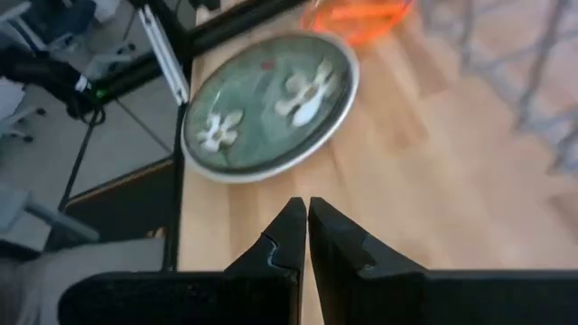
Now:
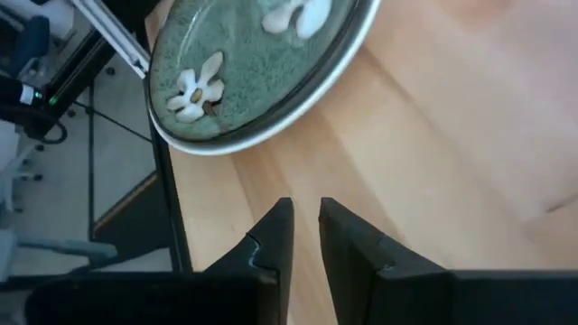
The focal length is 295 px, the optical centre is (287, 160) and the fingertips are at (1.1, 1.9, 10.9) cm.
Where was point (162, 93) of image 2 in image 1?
[194, 125]
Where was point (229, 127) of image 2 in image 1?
[233, 166]
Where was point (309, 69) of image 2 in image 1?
[294, 147]
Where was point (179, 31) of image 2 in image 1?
[219, 85]
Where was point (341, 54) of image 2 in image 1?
[317, 140]
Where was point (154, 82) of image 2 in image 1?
[191, 116]
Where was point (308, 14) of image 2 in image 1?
[301, 112]
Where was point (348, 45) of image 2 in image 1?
[322, 136]
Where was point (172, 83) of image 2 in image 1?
[202, 120]
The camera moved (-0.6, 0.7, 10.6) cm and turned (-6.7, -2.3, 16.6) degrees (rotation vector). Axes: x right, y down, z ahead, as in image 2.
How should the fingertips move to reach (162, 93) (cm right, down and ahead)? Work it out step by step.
Same point in image 1: (194, 125)
Lens distortion: small
Without the rotation = (194, 125) rotated by (6.7, 2.3, -16.6) degrees = (194, 117)
Disparity in x = 194 − 162 = 32 px
Pixels from centre = 194 − 287 = -93 px
Depth = (focal length × move right − pixels from centre × move ahead) ÷ disparity = (295 × (-0.6) − (-93) × 10.6) ÷ 32 = (-177 − (-985.8)) ÷ 32 = 808.8 ÷ 32 = 25.3 cm
Right of the camera = (x − centre x) × depth ÷ focal length = (162 − 287) × 25.3 ÷ 295 = -10.7 cm
Down from the camera = (y − centre y) × depth ÷ focal length = (93 − 160) × 25.3 ÷ 295 = -5.7 cm
Offset = (right, down, depth) − fingertips = (-10.7, -5.7, 25.3) − (1.1, 1.9, 10.9) = (-11.8, -7.6, 14.4) cm
Between the fingers? no
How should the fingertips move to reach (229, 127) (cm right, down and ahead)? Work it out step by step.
Same point in image 1: (233, 166)
Lens distortion: small
Without the rotation = (233, 166) rotated by (6.7, 2.3, -16.6) degrees = (244, 145)
Disparity in y = 145 − 127 = 18 px
Pixels from centre = 145 − 160 = -15 px
Depth = (focal length × move down − pixels from centre × move ahead) ÷ disparity = (295 × 0.7 − (-15) × 10.6) ÷ 18 = (206.5 − (-159)) ÷ 18 = 365.5 ÷ 18 = 20.3 cm
Right of the camera = (x − centre x) × depth ÷ focal length = (229 − 287) × 20.3 ÷ 295 = -4.0 cm
Down from the camera = (y − centre y) × depth ÷ focal length = (127 − 160) × 20.3 ÷ 295 = -2.3 cm
Offset = (right, down, depth) − fingertips = (-4.0, -2.3, 20.3) − (1.1, 1.9, 10.9) = (-5.1, -4.2, 9.4) cm
Between the fingers? no
